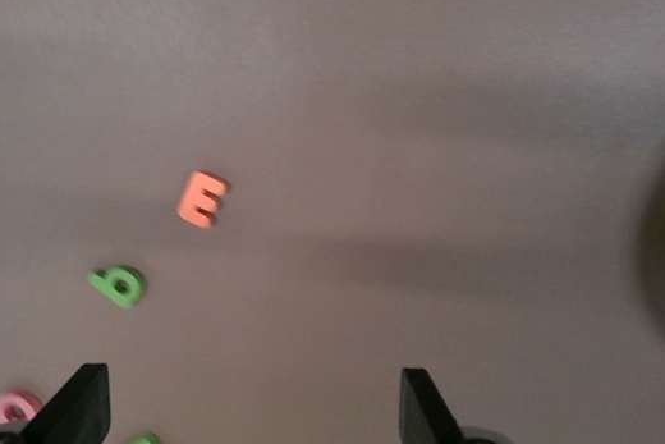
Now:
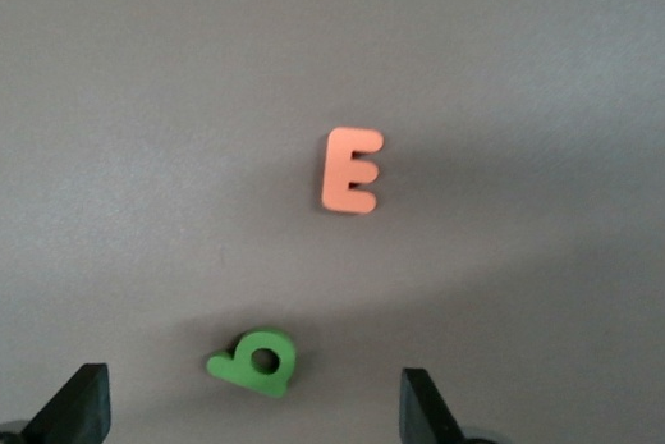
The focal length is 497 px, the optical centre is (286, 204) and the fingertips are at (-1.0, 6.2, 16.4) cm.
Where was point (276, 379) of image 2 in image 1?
[128, 299]
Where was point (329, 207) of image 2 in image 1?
[183, 218]
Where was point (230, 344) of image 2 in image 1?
[104, 268]
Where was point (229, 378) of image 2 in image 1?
[98, 288]
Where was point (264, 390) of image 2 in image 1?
[119, 303]
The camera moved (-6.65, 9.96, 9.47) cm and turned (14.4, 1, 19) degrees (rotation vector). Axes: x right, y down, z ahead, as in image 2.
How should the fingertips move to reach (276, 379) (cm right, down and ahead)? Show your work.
Match in image 1: (128, 299)
Lens distortion: small
Corrected for the turn = (128, 299) rotated by (-14.4, -1, -19) degrees = (168, 492)
Disparity in y = 492 - 379 = 113 px
Pixels from centre = 492 - 204 = 288 px
Depth = (focal length · move down - pixels from centre · move ahead) / disparity = (497 · 9.96 - 288 · 9.47) / 113 = (4950.12 - 2727.36) / 113 = 2222.76 / 113 = 19.7 cm
Right of the camera = (x - centre x) · depth / focal length = (276 - 286) · 19.7 / 497 = -0.4 cm
Down from the camera = (y - centre y) · depth / focal length = (379 - 204) · 19.7 / 497 = 6.9 cm
Offset = (right, down, depth) - fingertips = (-0.4, 6.9, 19.7) - (-1.0, 6.2, 16.4) = (0.6, 0.7, 3.3) cm
Between the fingers? no
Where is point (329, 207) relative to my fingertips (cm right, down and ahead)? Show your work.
Match in image 1: (183, 218)
Lens distortion: small
Corrected for the turn = (183, 218) rotated by (-14.4, -1, -19) degrees = (201, 381)
Disparity in y = 381 - 207 = 174 px
Pixels from centre = 381 - 204 = 177 px
Depth = (focal length · move down - pixels from centre · move ahead) / disparity = (497 · 9.96 - 177 · 9.47) / 174 = (4950.12 - 1676.19) / 174 = 3273.93 / 174 = 18.8 cm
Right of the camera = (x - centre x) · depth / focal length = (329 - 286) · 18.8 / 497 = 1.6 cm
Down from the camera = (y - centre y) · depth / focal length = (207 - 204) · 18.8 / 497 = 0.1 cm
Offset = (right, down, depth) - fingertips = (1.6, 0.1, 18.8) - (-1.0, 6.2, 16.4) = (2.6, -6.1, 2.4) cm
Between the fingers? no
